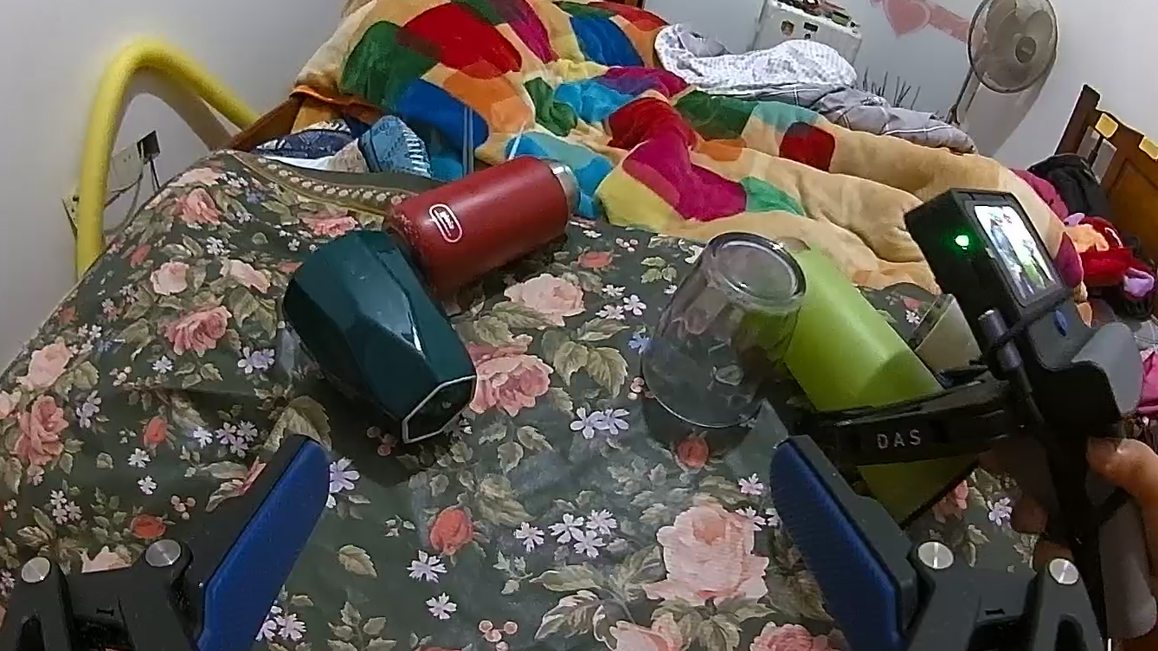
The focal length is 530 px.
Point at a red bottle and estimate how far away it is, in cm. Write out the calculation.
Pixel: (487, 218)
Edges: (466, 176), (510, 261)
Apparent size = √((510 − 466)² + (261 − 176)²) = 96 px
Physical size ≈ 5.8 cm
Depth = focal length × physical size ÷ apparent size = 530 × 5.8 ÷ 96 = 32.0 cm
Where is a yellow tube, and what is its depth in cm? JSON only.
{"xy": [141, 54], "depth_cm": 84.4}
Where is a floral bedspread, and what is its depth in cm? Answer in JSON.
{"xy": [550, 617], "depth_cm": 19.3}
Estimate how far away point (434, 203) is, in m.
0.29
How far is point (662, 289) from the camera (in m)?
0.35
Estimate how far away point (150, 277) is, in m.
0.34
